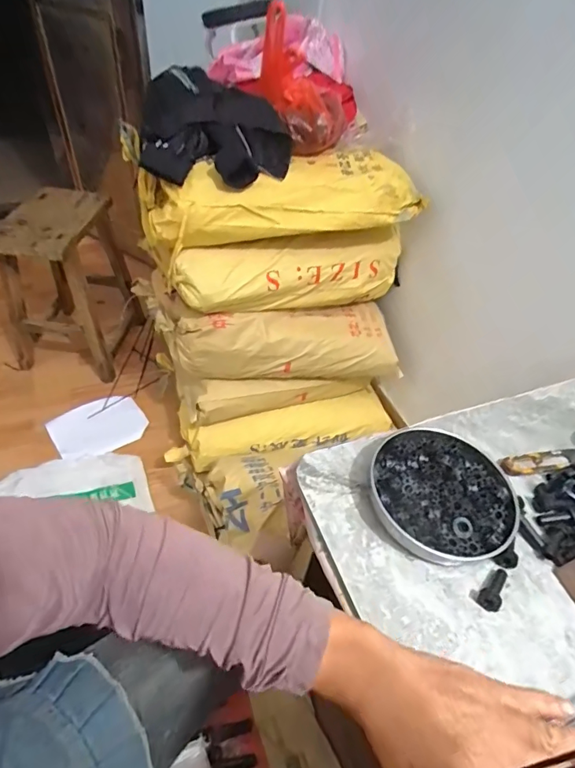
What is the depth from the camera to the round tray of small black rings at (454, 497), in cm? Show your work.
Edges: (370, 498), (517, 499)
Actual size across the view ≈ 14.3 cm
Apparent size = √((517 − 370)² + (499 − 498)²) = 147 px
Focal length ≈ 440 px
Depth = focal length × actual size ÷ apparent size = 440 × 14.3 ÷ 147 = 42.8 cm
